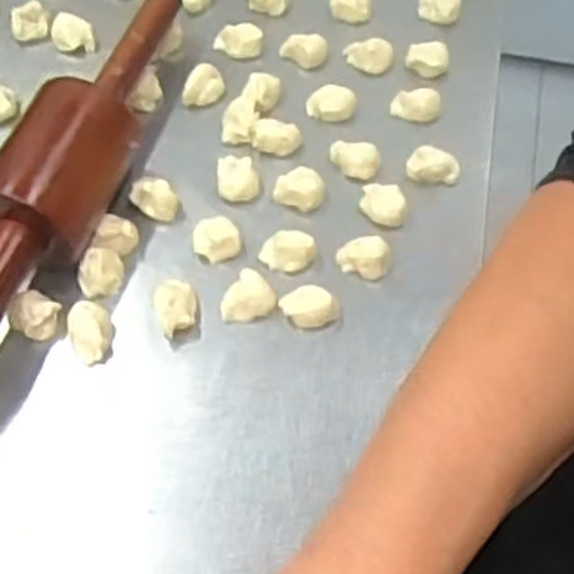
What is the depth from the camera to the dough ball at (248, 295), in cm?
48.1
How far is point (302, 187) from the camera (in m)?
0.508
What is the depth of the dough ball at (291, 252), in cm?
49.0
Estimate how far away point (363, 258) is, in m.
0.486
